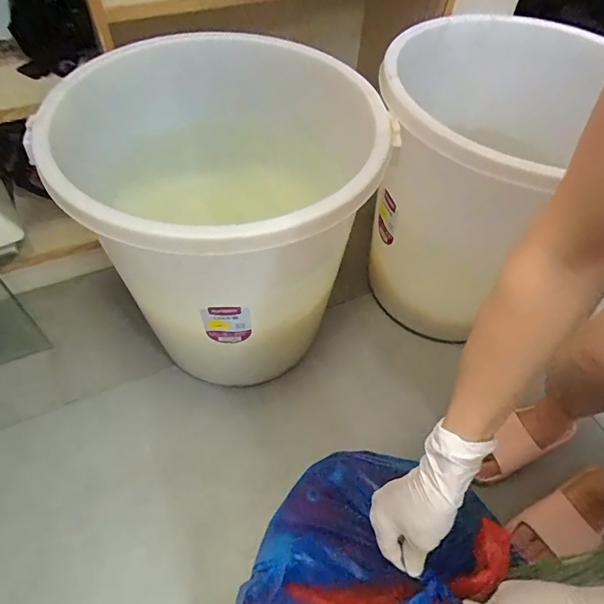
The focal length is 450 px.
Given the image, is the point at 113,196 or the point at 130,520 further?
the point at 130,520

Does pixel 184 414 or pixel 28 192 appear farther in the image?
pixel 28 192

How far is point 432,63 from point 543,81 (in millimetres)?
284

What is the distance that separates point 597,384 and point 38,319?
0.961 m

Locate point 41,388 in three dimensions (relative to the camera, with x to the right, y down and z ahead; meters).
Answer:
(-0.495, 0.163, 0.852)

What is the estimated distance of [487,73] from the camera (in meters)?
0.847

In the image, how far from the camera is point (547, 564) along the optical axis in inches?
28.31

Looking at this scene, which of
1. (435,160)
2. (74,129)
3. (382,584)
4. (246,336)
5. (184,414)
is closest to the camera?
(382,584)

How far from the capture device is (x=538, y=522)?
29.51 inches

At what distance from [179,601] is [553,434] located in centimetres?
68.2

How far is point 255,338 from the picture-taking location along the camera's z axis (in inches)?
28.00

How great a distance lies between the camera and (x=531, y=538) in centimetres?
74.0

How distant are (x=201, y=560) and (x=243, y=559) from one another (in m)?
0.066

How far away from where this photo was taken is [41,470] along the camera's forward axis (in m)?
0.773

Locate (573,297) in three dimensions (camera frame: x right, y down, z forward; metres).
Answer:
(0.206, -0.003, 0.340)

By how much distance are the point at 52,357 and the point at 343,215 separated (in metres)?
0.689

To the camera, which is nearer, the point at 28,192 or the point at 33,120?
the point at 33,120

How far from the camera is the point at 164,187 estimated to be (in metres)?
0.697

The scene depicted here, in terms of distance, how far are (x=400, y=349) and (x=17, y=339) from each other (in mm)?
773

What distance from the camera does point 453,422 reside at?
1.278 ft

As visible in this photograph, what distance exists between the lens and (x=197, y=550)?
70.9cm

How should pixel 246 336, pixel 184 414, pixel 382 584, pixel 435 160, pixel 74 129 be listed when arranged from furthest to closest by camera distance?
pixel 184 414 → pixel 246 336 → pixel 435 160 → pixel 74 129 → pixel 382 584

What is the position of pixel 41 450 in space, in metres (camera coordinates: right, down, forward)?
(-0.462, 0.263, 0.794)
